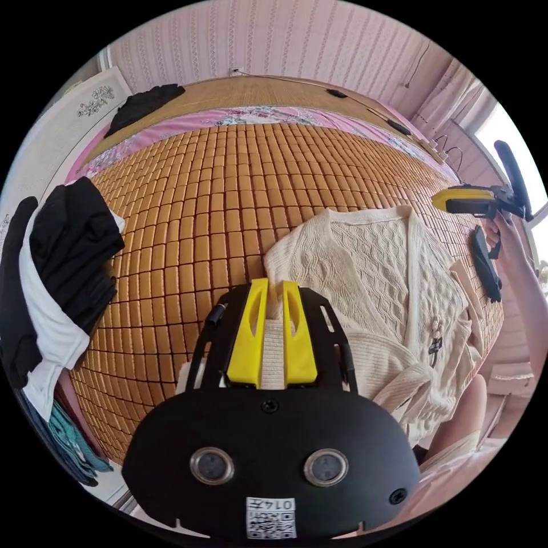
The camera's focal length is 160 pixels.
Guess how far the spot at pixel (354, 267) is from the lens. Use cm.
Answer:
22.3
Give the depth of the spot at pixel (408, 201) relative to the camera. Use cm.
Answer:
29.2
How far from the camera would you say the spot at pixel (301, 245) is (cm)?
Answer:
21.8
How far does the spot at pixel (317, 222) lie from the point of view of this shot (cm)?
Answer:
22.5
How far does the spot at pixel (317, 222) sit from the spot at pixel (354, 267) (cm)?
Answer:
8.6
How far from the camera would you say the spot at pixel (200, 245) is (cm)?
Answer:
21.0
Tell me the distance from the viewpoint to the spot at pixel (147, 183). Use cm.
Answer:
23.3
